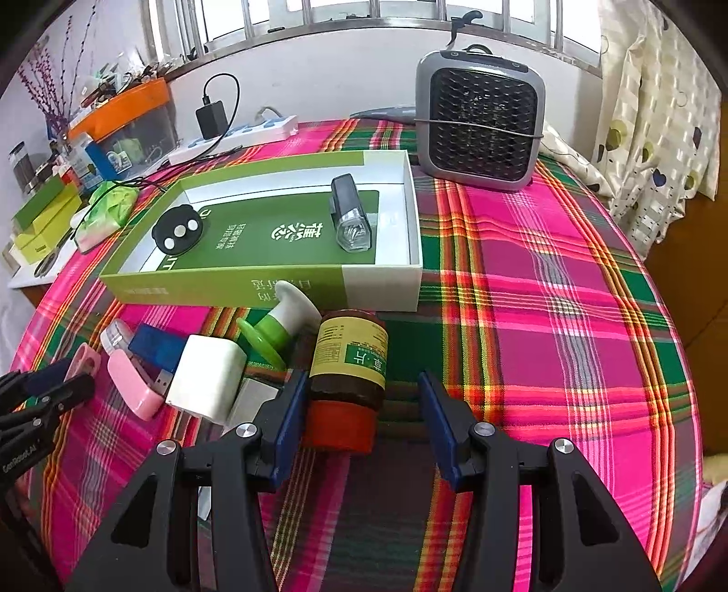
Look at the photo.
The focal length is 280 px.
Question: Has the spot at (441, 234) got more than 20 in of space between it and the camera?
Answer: no

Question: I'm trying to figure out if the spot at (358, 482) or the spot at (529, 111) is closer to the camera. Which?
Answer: the spot at (358, 482)

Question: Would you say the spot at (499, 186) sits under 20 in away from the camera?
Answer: yes

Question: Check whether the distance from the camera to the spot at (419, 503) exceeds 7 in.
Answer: no

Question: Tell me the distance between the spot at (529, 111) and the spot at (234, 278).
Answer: 10.0 in

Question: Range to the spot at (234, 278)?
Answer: 5.5 in

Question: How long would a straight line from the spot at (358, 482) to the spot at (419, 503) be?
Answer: 1.1 in

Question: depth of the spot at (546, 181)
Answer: 10.2 in

